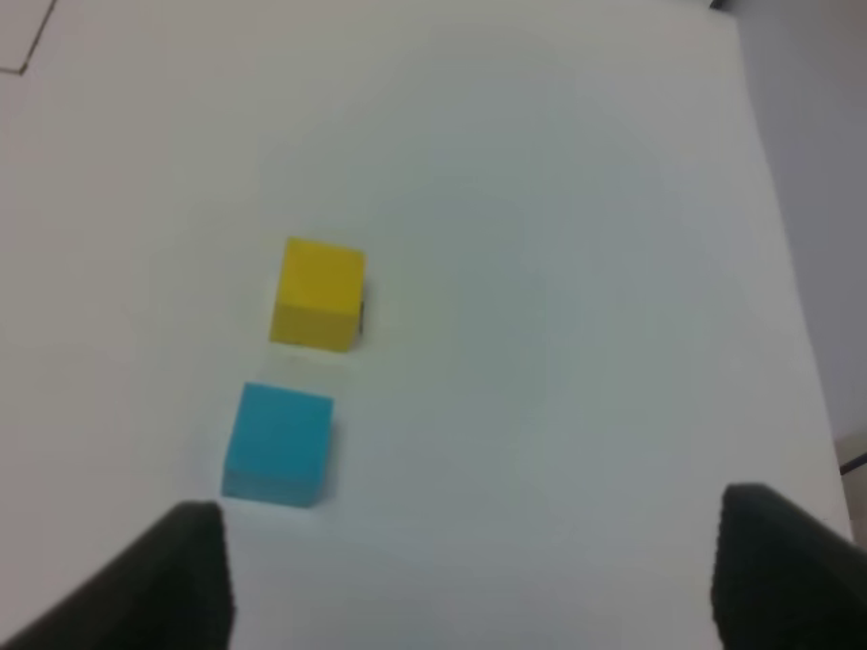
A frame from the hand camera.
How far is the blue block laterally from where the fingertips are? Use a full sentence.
Compared with the fingertips, the blue block sits off to the side by 62 mm to the left.
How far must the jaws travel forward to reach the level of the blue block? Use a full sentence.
Along the gripper's pointing direction, the blue block lies ahead of the fingertips by 211 mm.
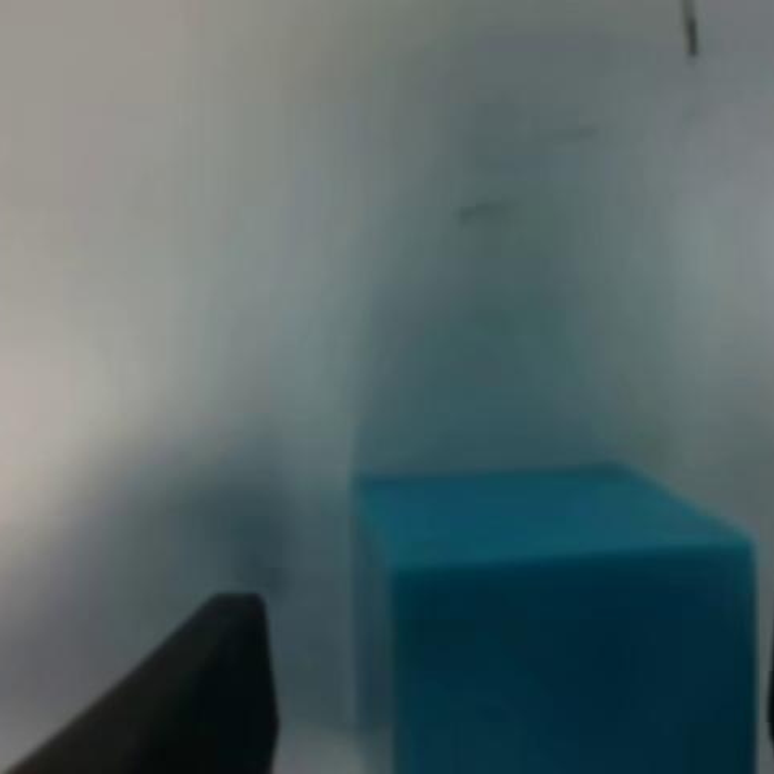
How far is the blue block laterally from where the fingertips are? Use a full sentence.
Compared with the fingertips, the blue block sits off to the side by 1 mm to the left.
